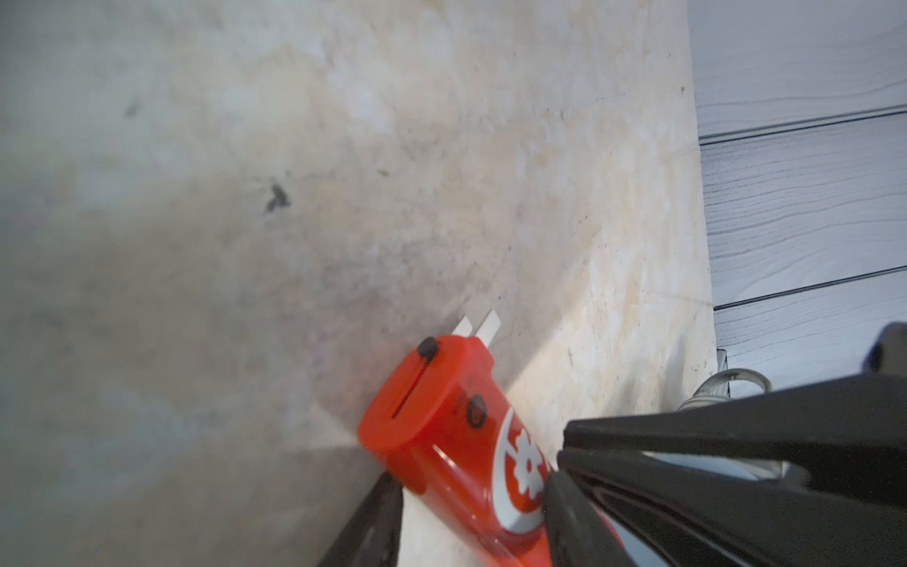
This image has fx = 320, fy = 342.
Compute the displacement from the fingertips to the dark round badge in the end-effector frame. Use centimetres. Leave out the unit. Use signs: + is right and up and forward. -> (0.3, 3.2, -0.7)
